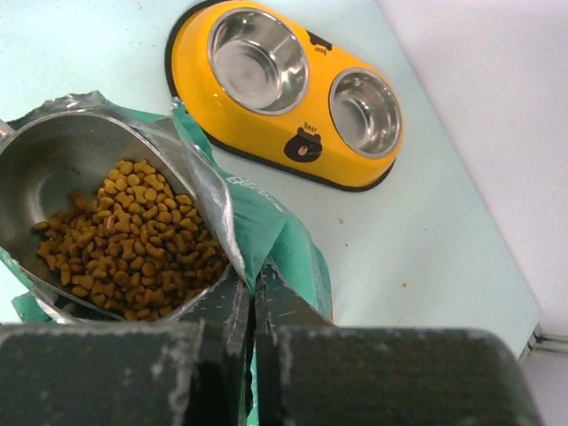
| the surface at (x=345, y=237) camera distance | 55.8 cm |
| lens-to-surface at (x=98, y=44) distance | 41.2 cm |
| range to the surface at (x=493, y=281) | 72.2 cm |
